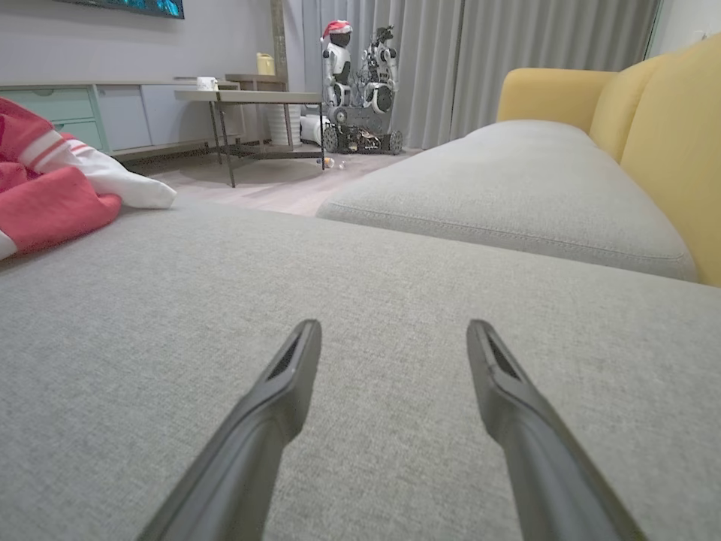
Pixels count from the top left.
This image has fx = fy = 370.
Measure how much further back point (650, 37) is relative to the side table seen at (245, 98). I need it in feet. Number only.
2.1
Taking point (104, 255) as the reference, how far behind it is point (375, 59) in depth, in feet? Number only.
9.7
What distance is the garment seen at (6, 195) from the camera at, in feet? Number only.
0.9
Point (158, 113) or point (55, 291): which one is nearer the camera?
point (55, 291)
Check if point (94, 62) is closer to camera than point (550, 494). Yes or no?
No.
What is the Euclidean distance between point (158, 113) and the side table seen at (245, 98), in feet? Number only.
2.1
